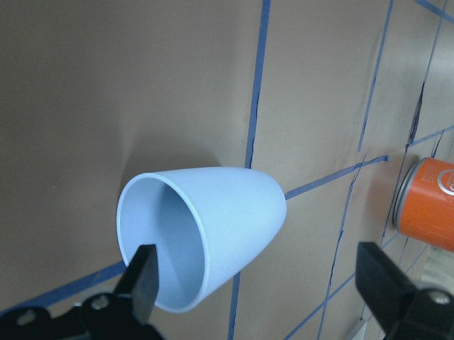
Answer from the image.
You're trying to reach the cup at (210, 219). Move left or right?
[a] left
[b] right
a
I'd like the distance from the camera to the cup at (210, 219).
[a] 6.5 in
[b] 14.0 in
a
From what the wrist cam shows, up or down to be dead-on the cup at (210, 219)?
[a] up
[b] down
a
